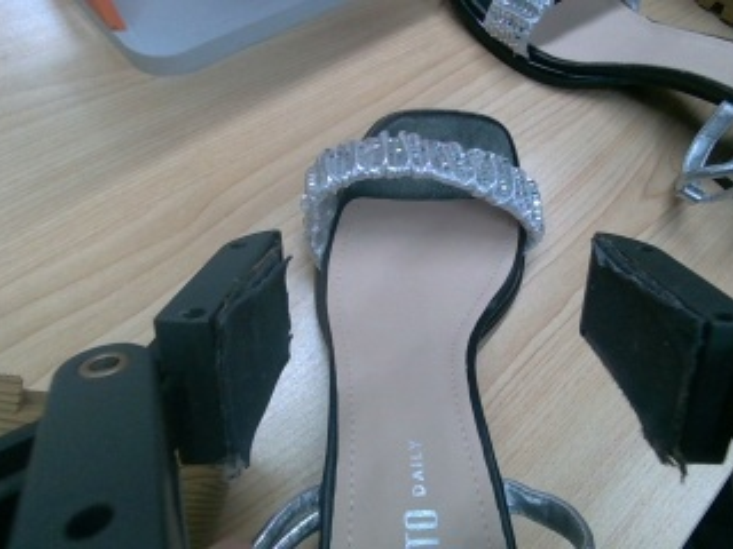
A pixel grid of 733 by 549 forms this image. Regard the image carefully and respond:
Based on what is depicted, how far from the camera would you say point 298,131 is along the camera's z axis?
0.250 m

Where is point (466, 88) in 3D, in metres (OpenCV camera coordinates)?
(0.056, -0.103, 0.271)

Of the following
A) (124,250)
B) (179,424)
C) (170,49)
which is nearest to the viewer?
(179,424)

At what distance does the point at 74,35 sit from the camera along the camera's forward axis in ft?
0.885

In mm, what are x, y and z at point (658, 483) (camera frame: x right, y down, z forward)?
(111, 80, 180)

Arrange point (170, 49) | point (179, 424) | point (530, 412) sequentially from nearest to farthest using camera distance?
point (179, 424)
point (530, 412)
point (170, 49)

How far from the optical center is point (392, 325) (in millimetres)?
179

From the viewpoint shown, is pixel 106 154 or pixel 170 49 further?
pixel 170 49

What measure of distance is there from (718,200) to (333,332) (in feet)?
0.622

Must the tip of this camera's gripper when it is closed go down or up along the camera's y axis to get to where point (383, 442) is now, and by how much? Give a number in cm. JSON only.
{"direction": "down", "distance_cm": 5.4}

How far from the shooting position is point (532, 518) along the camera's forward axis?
0.451 feet

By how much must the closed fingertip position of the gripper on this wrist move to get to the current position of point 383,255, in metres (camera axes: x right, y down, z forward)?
(-0.006, -0.003, 0.093)

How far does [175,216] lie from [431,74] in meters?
0.156

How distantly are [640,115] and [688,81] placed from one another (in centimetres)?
3.5

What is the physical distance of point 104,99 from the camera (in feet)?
0.824

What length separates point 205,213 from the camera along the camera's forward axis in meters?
0.224

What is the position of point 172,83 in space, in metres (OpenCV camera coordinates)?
(-0.097, -0.097, 0.259)

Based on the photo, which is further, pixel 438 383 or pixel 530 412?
pixel 530 412

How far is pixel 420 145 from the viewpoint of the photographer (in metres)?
0.193

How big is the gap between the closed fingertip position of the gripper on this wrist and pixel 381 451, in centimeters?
6.7

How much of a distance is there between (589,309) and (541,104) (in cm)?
20.5

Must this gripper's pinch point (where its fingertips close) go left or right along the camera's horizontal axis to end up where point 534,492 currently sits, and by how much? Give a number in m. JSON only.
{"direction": "right", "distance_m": 0.034}

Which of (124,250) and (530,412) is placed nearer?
(530,412)

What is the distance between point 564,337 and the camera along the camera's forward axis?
0.206 m

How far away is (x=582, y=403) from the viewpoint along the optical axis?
0.193m

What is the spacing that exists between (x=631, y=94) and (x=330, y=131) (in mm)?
177

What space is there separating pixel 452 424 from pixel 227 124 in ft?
0.593
